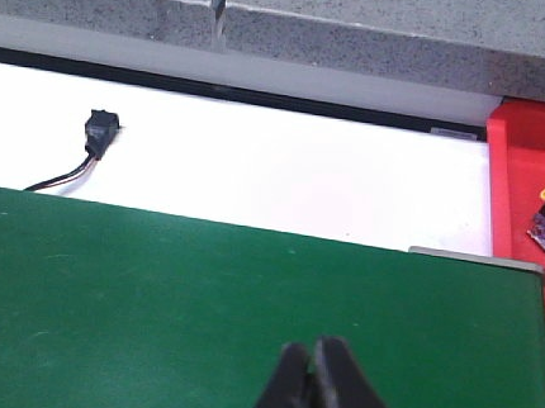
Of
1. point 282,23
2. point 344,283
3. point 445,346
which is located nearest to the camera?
point 445,346

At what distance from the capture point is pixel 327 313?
32.4 centimetres

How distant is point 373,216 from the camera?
0.46m

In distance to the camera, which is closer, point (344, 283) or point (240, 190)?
point (344, 283)

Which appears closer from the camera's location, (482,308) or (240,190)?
(482,308)

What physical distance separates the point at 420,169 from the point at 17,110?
0.32 metres

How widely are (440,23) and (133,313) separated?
0.29m

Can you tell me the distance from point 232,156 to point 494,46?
207 mm

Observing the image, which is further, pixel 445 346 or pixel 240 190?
pixel 240 190

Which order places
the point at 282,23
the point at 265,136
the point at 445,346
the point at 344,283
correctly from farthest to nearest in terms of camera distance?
1. the point at 265,136
2. the point at 282,23
3. the point at 344,283
4. the point at 445,346

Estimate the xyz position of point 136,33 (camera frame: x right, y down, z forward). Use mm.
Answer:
(-102, -129, 484)

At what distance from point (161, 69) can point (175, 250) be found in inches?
9.08

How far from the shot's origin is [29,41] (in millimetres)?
531

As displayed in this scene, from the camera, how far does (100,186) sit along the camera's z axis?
464mm

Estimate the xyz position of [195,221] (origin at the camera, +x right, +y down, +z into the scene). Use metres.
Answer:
(-0.043, 0.010, 0.357)

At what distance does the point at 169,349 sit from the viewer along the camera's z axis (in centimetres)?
30.9

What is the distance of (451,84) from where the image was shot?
46.0cm

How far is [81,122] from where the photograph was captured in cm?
50.5

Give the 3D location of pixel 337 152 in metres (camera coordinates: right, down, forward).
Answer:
(0.052, -0.041, 0.495)

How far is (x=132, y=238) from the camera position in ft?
1.14

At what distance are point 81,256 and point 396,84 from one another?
0.894ft

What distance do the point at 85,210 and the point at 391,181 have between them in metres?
0.23

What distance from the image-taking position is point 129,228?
353 mm
